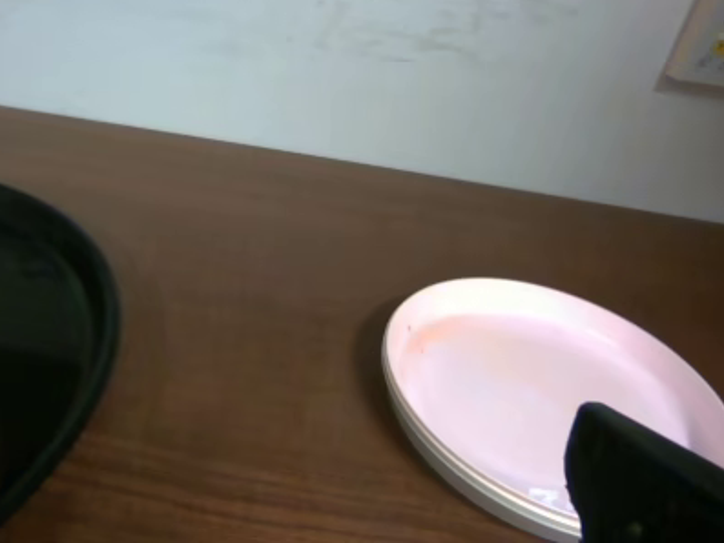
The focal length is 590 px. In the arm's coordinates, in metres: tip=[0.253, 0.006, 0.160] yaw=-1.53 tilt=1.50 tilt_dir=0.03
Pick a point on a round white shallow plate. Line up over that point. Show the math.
Round white shallow plate: pixel (507, 352)
Spot straight below the gripper: below the image
Offset right in the image ≈ 0.171 m
Offset up in the image ≈ 0.229 m
Image right, in the arm's axes = (cos(yaw), sin(yaw)) = (cos(-1.53), sin(-1.53)) = (0.041, -0.999)
Image up, in the arm's axes = (-sin(yaw), cos(yaw)) = (0.999, 0.041)
Move = offset right · image right + offset up · image up = 0.171 · (0.041, -0.999) + 0.229 · (0.999, 0.041) = (0.236, -0.161) m
Target = tip + move = (0.253, 0.006) + (0.236, -0.161) = (0.489, -0.155) m
Distance to move = √(0.236² + (-0.161)²) = 0.286 m
Lined up before moving (within 0.02 m)? 0.286 ≥ 0.02, so no
